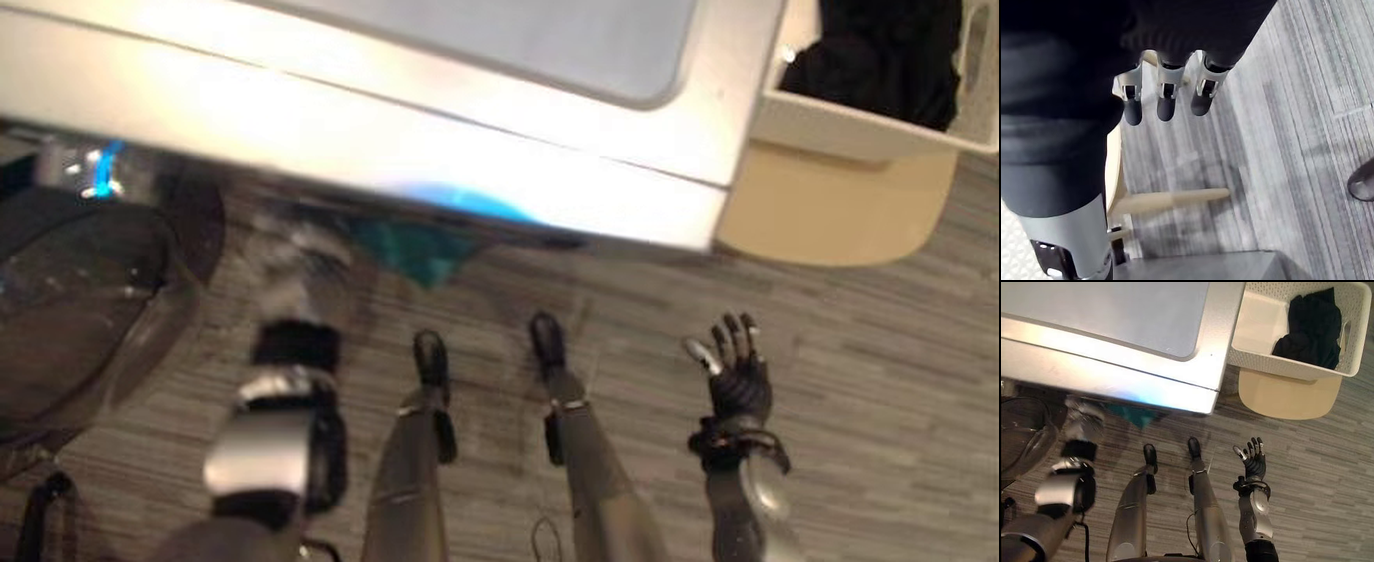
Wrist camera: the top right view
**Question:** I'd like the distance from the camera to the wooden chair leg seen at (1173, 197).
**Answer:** 400 millimeters.

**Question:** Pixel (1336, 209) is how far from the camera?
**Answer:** 482 millimeters.

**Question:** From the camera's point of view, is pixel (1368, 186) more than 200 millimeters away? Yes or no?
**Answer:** Yes.

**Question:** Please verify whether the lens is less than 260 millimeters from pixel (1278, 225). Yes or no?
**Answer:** No.

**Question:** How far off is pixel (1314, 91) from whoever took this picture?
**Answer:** 524 millimeters.

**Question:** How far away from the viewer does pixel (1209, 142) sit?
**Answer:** 637 millimeters.

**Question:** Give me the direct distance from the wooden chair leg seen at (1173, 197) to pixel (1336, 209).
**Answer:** 350 millimeters.

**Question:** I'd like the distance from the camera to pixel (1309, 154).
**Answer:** 517 millimeters.

